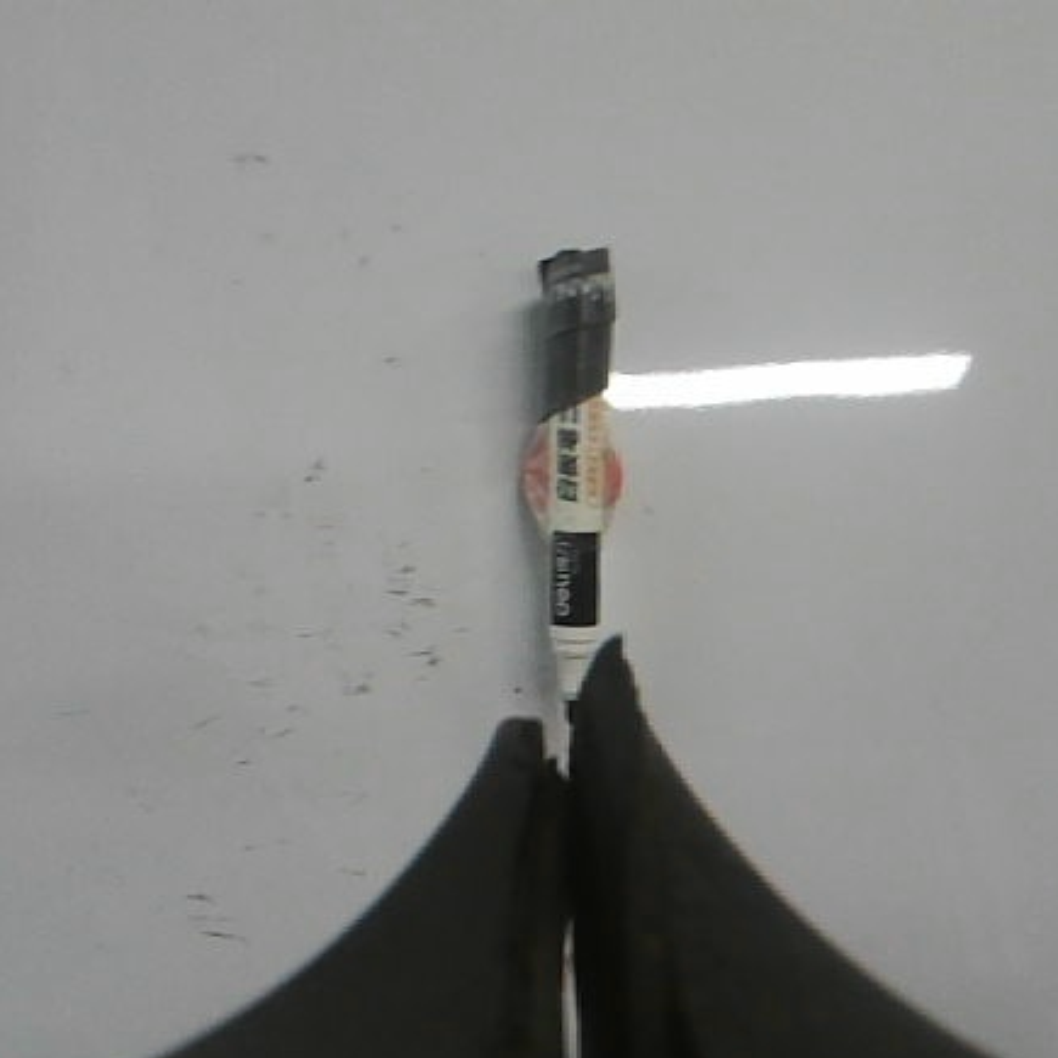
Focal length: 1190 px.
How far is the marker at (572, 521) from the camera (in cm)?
34.1
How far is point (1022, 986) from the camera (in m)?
0.381
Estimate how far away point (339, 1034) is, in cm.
6.6
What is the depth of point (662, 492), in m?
0.367
